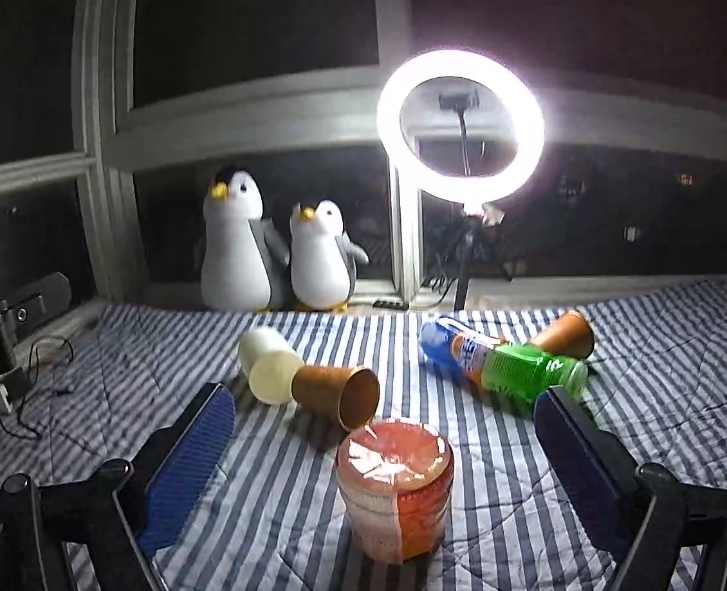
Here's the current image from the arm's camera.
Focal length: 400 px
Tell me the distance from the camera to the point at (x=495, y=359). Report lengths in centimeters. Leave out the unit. 45.3
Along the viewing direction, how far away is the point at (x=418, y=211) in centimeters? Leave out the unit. 77.7
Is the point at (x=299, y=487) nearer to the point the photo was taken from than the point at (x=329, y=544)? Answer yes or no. No
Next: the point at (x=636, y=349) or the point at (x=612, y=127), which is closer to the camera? point at (x=636, y=349)
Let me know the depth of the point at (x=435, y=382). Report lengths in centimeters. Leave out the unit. 51.7
